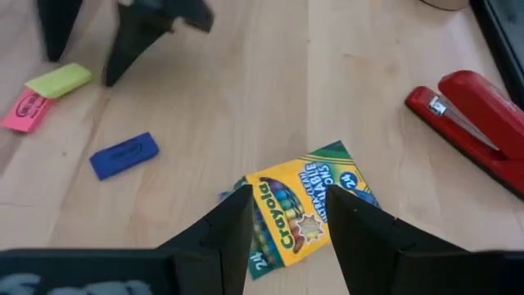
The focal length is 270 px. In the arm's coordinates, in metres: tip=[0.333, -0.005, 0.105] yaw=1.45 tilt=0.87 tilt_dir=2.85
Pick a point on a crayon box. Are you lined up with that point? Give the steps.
Crayon box: pixel (299, 207)
Going straight down, the gripper lands at: (248, 240)
Gap right in the image ≈ 0.035 m
Gap up in the image ≈ 0.020 m
Image right, in the arm's axes = (cos(yaw), sin(yaw)) = (cos(1.45), sin(1.45)) = (0.121, 0.993)
Image up, in the arm's axes = (-sin(yaw), cos(yaw)) = (-0.993, 0.121)
Move = gap right * image right + gap up * image up = 0.035 * (0.121, 0.993) + 0.020 * (-0.993, 0.121) = (-0.016, 0.037) m
Goal = tip + move = (0.333, -0.005) + (-0.016, 0.037) = (0.317, 0.032) m
Length of the move = sqrt((-0.016)^2 + 0.037^2) = 0.040 m
Lined up (within 0.02 m)? 0.040 >= 0.02, so no
